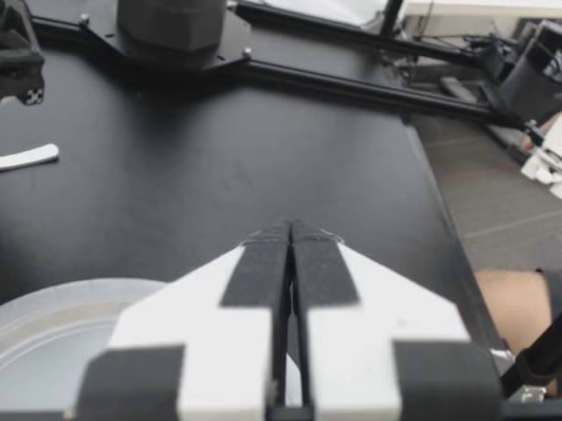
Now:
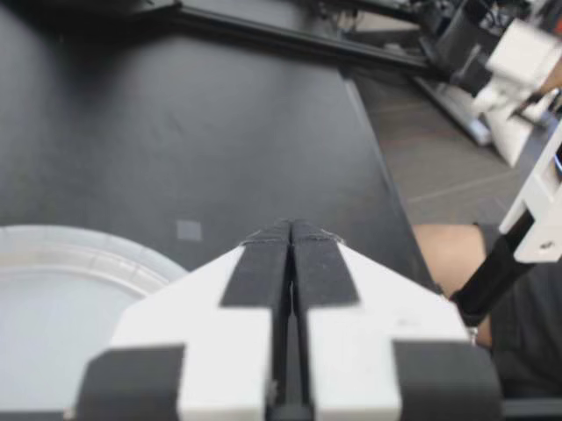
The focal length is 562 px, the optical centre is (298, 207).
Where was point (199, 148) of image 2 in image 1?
[266, 199]
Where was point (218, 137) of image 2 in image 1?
[283, 187]
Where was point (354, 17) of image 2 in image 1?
[414, 62]
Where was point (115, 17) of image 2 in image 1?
[187, 71]
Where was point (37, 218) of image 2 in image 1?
[116, 269]
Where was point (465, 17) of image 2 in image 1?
[528, 63]
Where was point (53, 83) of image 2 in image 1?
[130, 137]
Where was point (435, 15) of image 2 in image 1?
[497, 60]
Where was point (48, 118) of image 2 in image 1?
[127, 171]
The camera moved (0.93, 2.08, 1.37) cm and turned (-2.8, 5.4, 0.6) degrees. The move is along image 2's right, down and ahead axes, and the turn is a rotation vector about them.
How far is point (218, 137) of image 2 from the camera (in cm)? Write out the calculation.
Match in image 1: (283, 187)
Lens distortion: small
Corrected for the turn = (283, 187) rotated by (2.8, -5.4, -0.6) degrees = (229, 160)
Shift in y = 160 - 137 = 23 px
Pixels from centre = 160 - 207 = -47 px
Depth = (focal length * move down - pixels from centre * move ahead) / shift = (562 * 2.08 - (-47) * 1.37) / 23 = (1168.96 - (-64.39)) / 23 = 1233.35 / 23 = 53.6 cm
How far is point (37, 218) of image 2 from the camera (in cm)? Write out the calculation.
Match in image 1: (116, 269)
Lens distortion: small
Corrected for the turn = (116, 269) rotated by (2.8, -5.4, -0.6) degrees = (57, 245)
Shift in y = 245 - 218 = 27 px
Pixels from centre = 245 - 207 = 38 px
Depth = (focal length * move down - pixels from centre * move ahead) / shift = (562 * 2.08 - 38 * 1.37) / 27 = (1168.96 - 52.06) / 27 = 1116.9 / 27 = 41.4 cm
